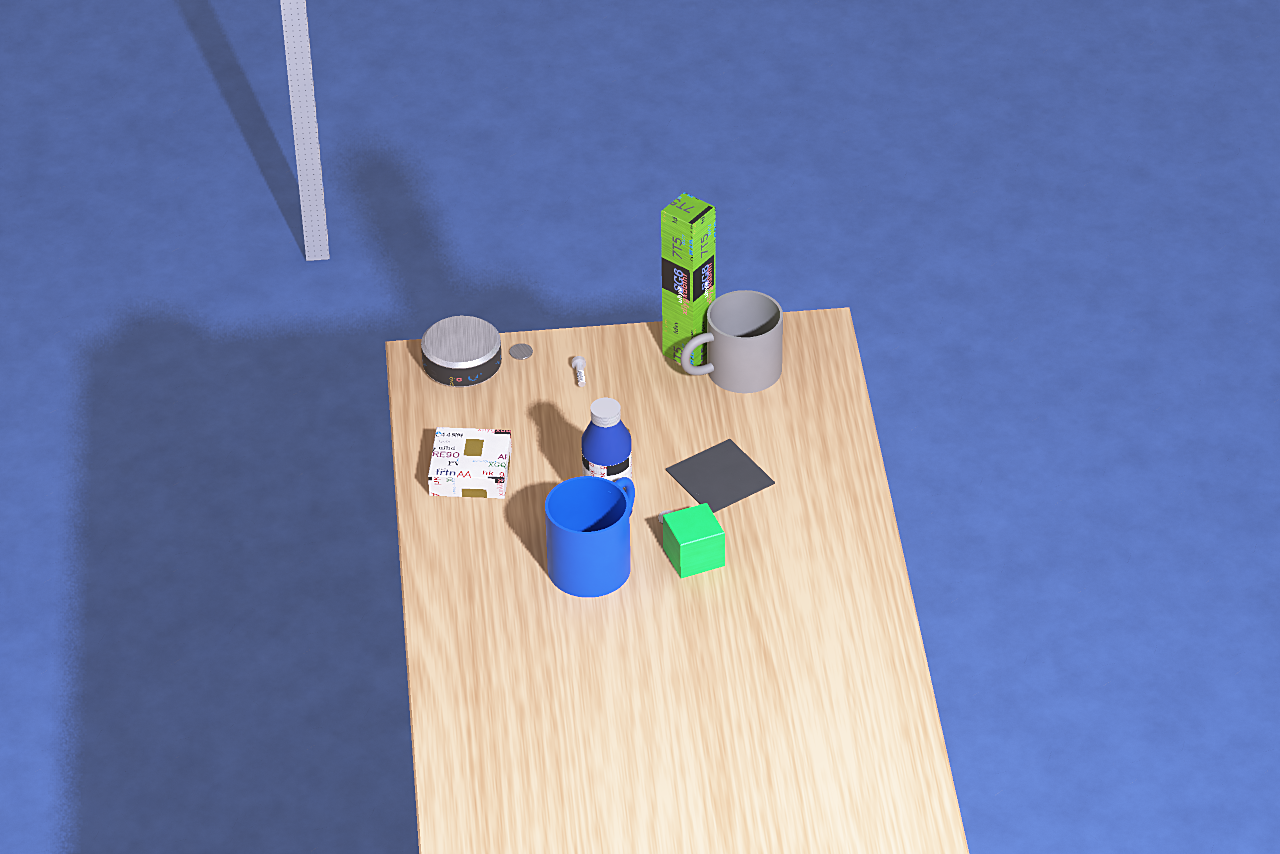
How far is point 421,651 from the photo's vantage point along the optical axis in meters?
3.461

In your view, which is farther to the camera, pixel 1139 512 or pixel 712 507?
pixel 1139 512

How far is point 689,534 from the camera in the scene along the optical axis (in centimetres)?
351.0

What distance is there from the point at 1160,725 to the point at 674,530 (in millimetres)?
1266

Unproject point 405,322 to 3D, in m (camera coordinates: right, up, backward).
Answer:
(-0.346, 0.154, -5.189)

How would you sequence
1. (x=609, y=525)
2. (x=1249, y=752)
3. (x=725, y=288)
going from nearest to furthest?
(x=609, y=525) < (x=1249, y=752) < (x=725, y=288)

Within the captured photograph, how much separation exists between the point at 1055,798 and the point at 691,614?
113.0 centimetres

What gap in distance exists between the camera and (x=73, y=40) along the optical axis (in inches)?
225.48

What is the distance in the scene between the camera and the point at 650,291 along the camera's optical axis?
17.173 feet

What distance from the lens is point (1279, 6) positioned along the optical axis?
18.866 feet

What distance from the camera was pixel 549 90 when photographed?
18.400ft

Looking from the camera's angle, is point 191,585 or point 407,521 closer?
point 407,521

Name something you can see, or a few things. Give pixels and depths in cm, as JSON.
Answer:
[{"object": "box", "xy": [470, 462], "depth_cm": 362.2}]

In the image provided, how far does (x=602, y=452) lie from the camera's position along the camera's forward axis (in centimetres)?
352.4

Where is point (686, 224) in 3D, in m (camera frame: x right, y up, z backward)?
(0.048, 0.209, -3.639)

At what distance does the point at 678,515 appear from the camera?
3.531 meters

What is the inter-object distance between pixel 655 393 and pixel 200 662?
45.91 inches

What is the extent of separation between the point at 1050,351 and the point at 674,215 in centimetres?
158.1
